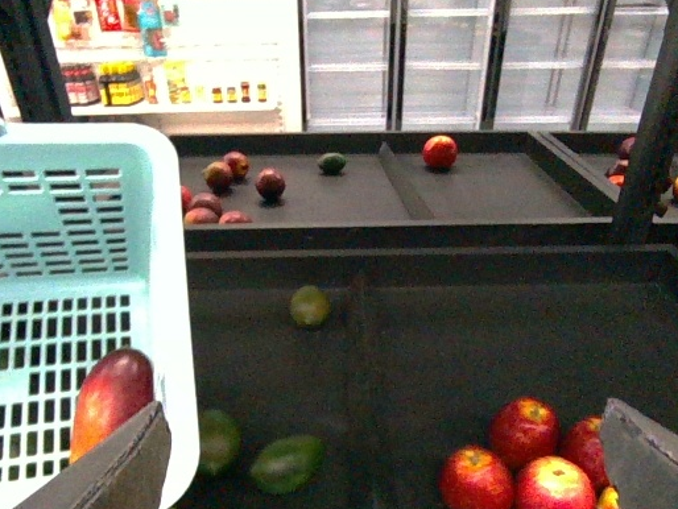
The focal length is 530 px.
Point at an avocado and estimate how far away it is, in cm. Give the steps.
Location: (288, 464)
Edge pixels: (253, 481), (322, 446)
Apparent span = √((322 - 253)² + (481 - 446)²) = 77 px
Physical span ≈ 8.5 cm
Depth = focal length · physical span / apparent span = 530 · 8.5 / 77 = 58.5 cm
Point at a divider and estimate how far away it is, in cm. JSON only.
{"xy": [363, 437], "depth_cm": 64.3}
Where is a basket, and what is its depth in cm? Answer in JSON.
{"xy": [41, 293], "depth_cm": 51.2}
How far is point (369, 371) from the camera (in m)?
0.742
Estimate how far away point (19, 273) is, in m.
0.497
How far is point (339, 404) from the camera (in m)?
0.712
